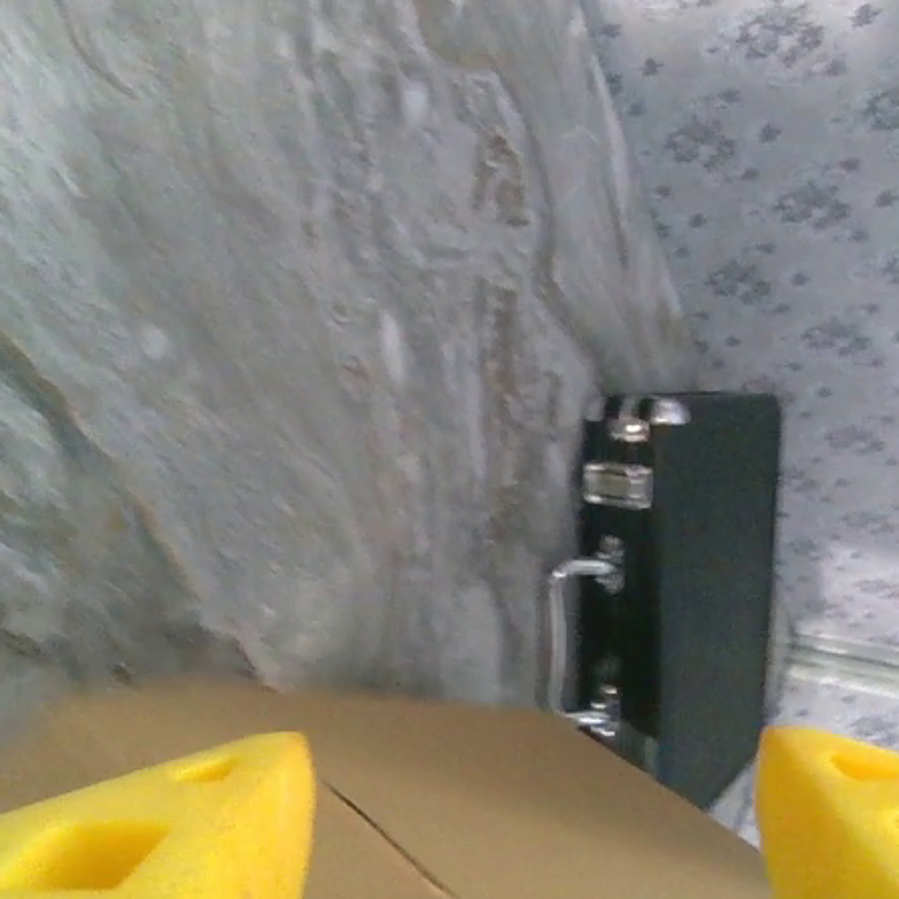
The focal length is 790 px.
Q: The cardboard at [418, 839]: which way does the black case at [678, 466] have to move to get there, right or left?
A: left
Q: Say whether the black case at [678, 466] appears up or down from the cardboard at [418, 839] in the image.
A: up
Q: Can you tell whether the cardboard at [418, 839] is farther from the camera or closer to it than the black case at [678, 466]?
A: closer
